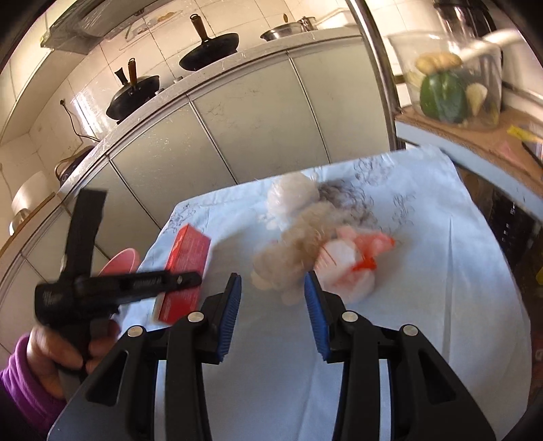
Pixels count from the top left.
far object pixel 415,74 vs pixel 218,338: pixel 415,74
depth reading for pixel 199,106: 62.0 cm
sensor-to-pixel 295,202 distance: 23.6 cm
